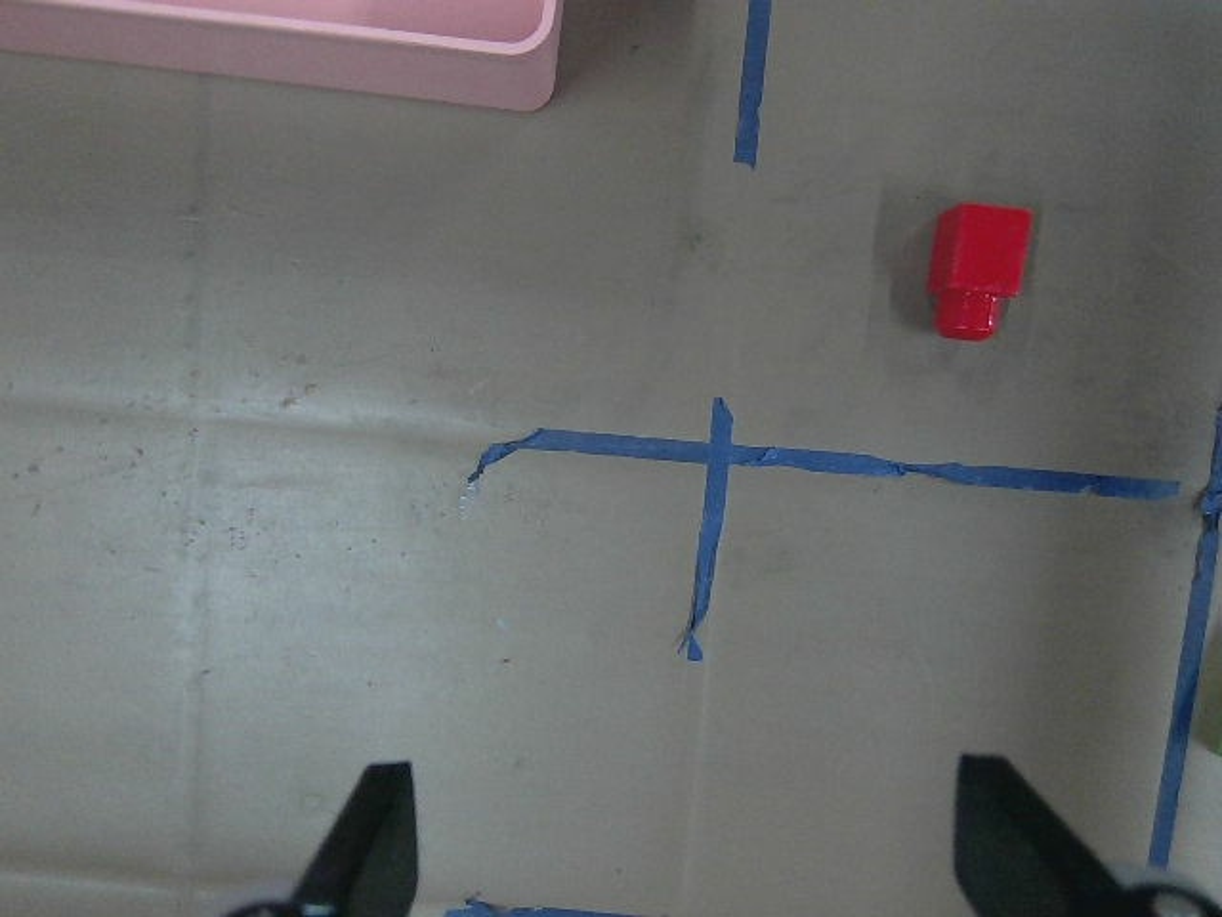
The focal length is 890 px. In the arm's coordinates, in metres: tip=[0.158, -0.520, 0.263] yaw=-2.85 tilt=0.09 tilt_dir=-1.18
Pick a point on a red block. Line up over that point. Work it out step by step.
Red block: pixel (982, 239)
Going straight down, the gripper lands at: (647, 564)
Error right in the image ≈ 0.147 m
Error up in the image ≈ 0.144 m
Image right, in the arm's axes = (cos(yaw), sin(yaw)) = (cos(-2.85), sin(-2.85)) = (-0.958, -0.287)
Image up, in the arm's axes = (-sin(yaw), cos(yaw)) = (0.287, -0.958)
Move = error right × image right + error up × image up = 0.147 × (-0.958, -0.287) + 0.144 × (0.287, -0.958) = (-0.099, -0.180) m
Goal = tip + move = (0.158, -0.520) + (-0.099, -0.180) = (0.059, -0.700) m
Length of the move = √((-0.099)² + (-0.180)²) = 0.205 m
Lined up before moving (within 0.02 m)? 0.205 ≥ 0.02, so no
